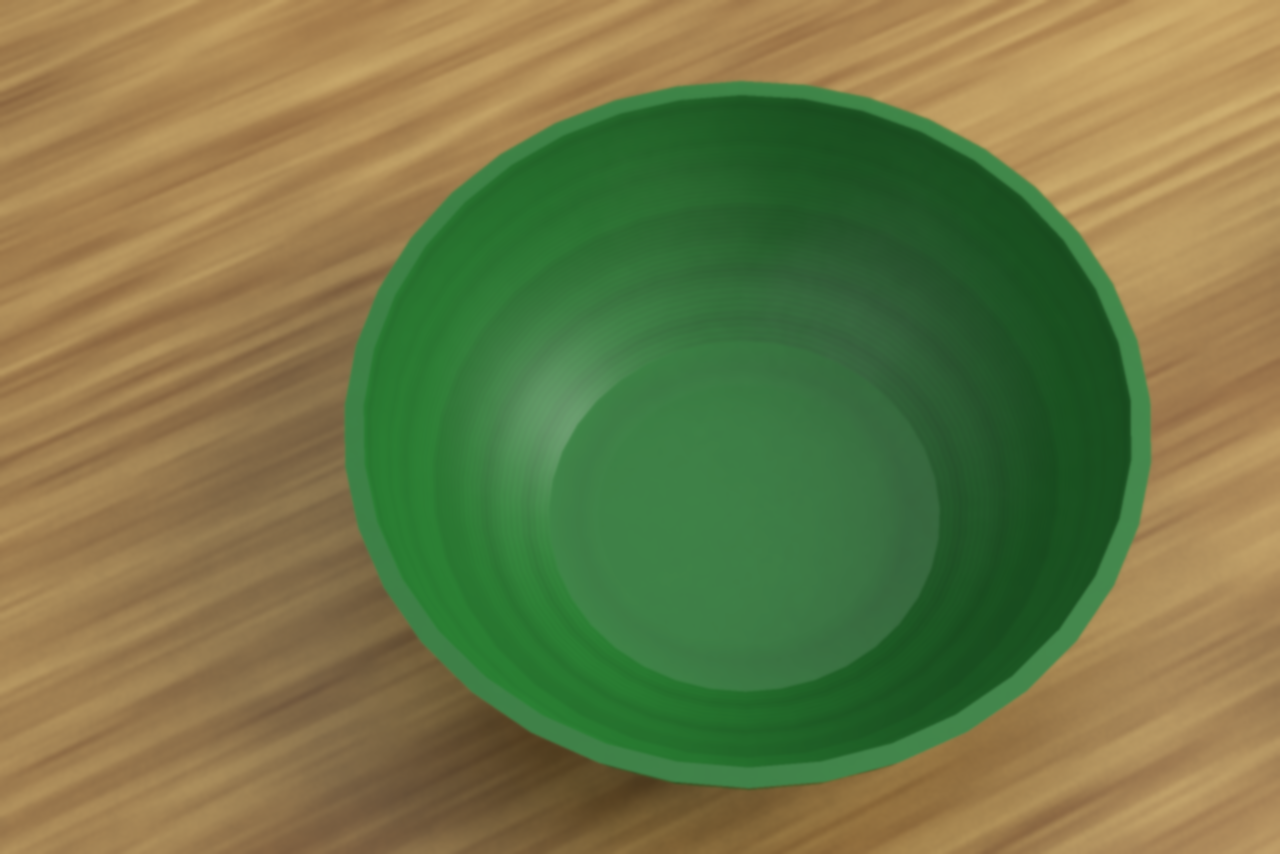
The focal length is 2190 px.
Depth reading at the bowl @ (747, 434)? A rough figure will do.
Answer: about 0.38 metres
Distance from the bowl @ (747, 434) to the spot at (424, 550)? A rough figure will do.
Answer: about 0.06 metres
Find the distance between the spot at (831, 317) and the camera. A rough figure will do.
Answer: about 0.38 metres
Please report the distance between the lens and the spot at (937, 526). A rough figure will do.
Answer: about 0.37 metres
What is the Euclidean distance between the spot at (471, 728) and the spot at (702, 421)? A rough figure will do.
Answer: about 0.07 metres
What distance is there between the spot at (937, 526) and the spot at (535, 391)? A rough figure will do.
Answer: about 0.07 metres
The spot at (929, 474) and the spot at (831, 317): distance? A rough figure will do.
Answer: about 0.03 metres
